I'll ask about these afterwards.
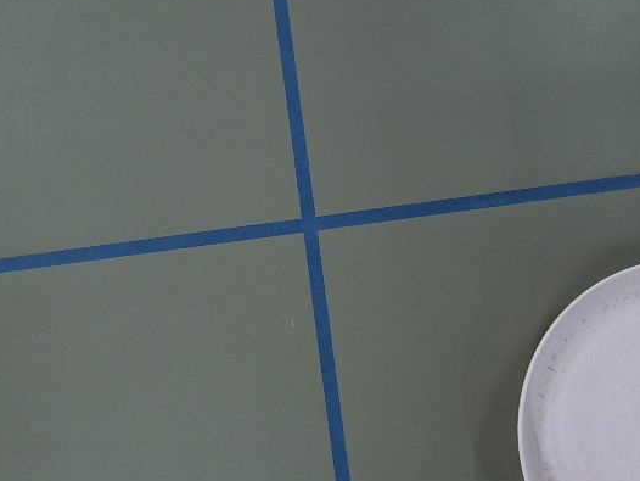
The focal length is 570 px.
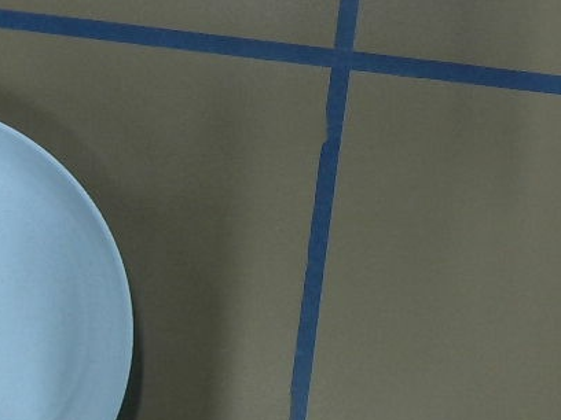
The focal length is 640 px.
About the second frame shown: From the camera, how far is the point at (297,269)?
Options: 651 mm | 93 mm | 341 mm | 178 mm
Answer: 341 mm
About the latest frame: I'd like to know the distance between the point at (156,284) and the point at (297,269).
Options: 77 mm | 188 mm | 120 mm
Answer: 77 mm
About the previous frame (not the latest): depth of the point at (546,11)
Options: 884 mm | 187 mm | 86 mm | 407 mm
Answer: 407 mm
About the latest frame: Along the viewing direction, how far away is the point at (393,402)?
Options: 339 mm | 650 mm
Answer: 339 mm
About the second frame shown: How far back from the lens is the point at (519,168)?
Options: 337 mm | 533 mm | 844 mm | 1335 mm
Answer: 337 mm
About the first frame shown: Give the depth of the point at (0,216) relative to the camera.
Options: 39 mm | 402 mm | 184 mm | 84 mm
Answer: 402 mm
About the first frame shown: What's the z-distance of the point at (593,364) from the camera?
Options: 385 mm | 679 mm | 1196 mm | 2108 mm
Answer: 385 mm
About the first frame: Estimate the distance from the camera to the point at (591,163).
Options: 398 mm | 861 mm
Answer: 398 mm
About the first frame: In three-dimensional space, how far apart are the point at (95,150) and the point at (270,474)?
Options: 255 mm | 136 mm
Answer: 255 mm
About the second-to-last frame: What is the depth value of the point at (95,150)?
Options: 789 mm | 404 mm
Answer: 404 mm
